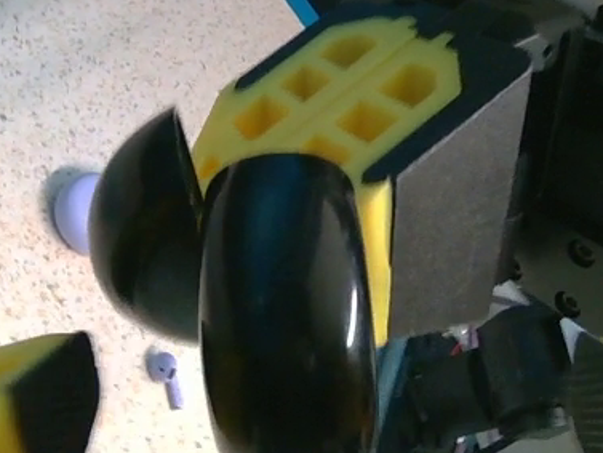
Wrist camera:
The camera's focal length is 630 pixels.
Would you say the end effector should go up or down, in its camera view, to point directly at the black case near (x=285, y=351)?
up
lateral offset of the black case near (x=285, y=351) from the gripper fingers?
0.5 cm left
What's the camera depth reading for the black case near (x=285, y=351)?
6.5 cm
